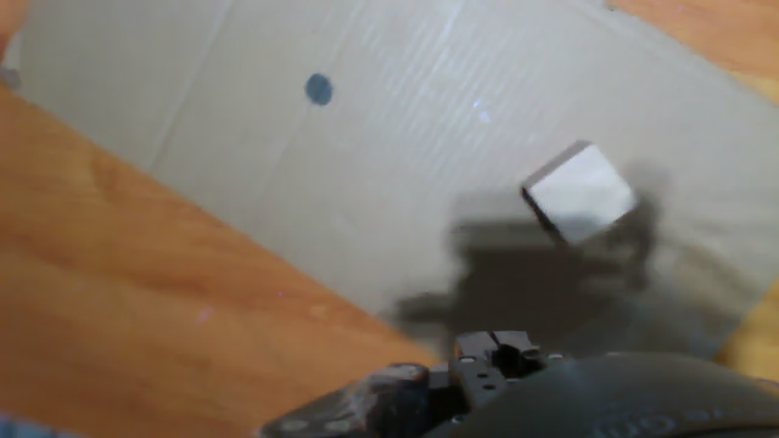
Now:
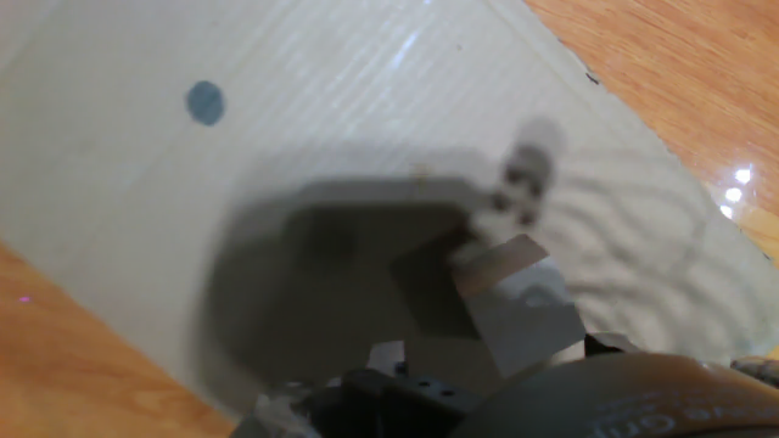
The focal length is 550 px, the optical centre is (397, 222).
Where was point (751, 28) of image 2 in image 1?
out of view
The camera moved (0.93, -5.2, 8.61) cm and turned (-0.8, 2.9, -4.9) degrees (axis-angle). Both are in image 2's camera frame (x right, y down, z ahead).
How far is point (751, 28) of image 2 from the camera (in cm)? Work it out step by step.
Same point in image 1: out of view, so can't triangulate
Depth ≈ 31.3 cm
